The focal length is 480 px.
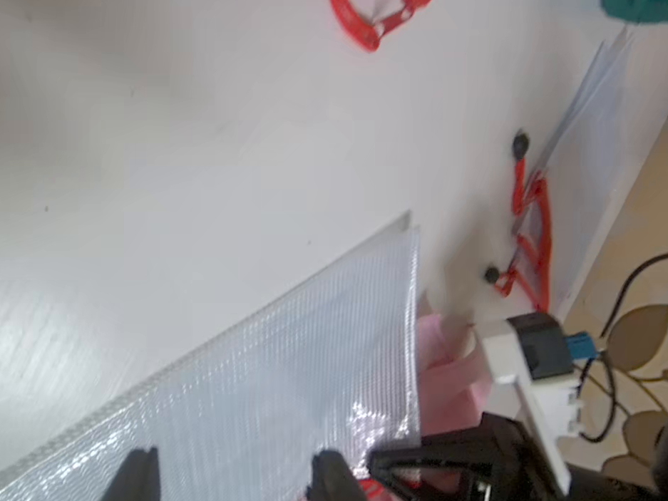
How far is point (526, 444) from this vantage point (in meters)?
0.35

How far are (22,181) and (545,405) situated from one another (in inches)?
12.58

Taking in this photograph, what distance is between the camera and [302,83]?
0.19 meters

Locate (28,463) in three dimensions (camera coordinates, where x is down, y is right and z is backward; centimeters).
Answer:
(7.0, -10.6, -15.4)

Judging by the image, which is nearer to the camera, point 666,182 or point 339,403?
point 339,403

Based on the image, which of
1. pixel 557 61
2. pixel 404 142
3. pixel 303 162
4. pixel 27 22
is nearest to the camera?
pixel 27 22

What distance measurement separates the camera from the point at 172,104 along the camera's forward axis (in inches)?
5.65

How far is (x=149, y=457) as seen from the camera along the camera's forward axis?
8.8cm

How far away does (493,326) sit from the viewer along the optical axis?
0.34 m

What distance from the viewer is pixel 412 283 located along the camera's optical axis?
1.102 ft

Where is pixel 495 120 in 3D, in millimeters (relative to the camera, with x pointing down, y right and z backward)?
(-82, 103, -338)

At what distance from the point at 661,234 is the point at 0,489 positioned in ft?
2.96

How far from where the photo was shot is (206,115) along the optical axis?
156mm

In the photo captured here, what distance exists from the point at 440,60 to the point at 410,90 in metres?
0.03

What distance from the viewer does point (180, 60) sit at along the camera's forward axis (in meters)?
0.14

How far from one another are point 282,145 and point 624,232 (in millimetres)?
801

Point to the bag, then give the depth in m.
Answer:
[257, 407], 0.251 m

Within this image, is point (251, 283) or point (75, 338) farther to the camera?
point (251, 283)
